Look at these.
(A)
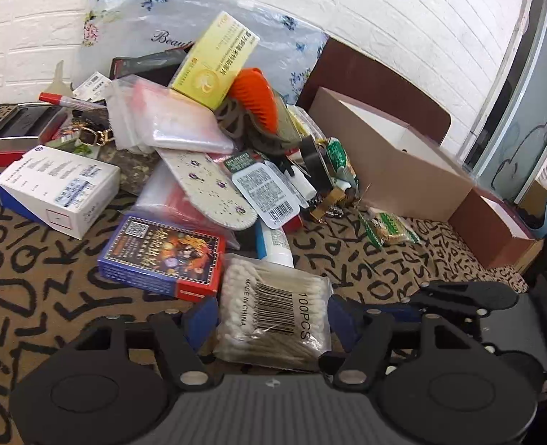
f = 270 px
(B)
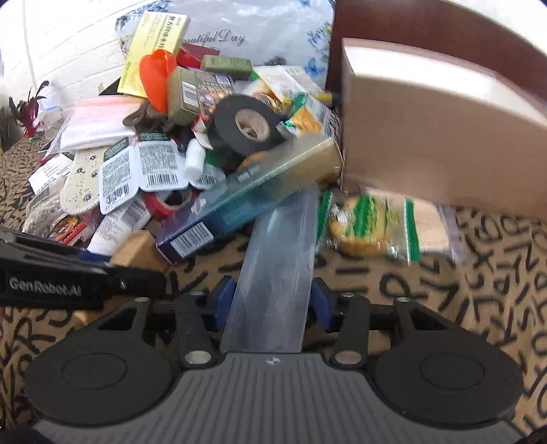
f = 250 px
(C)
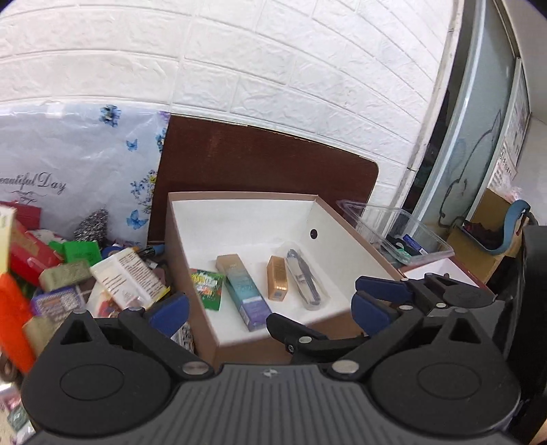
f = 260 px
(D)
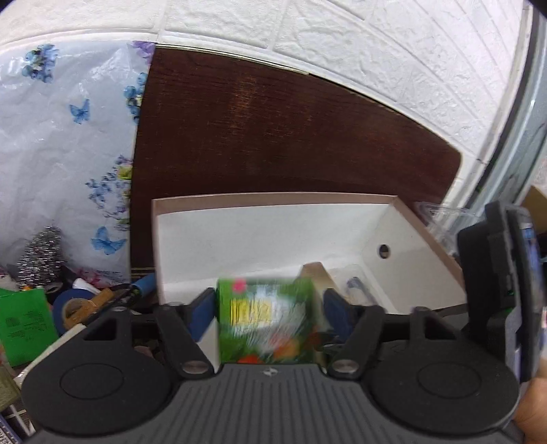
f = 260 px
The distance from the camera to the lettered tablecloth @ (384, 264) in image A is 31.0 centimeters.
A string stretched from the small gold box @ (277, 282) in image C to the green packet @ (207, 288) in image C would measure 11.3 centimeters.
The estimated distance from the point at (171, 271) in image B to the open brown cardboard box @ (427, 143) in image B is 22.4 centimeters.
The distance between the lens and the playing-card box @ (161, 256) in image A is 18.0 centimeters.
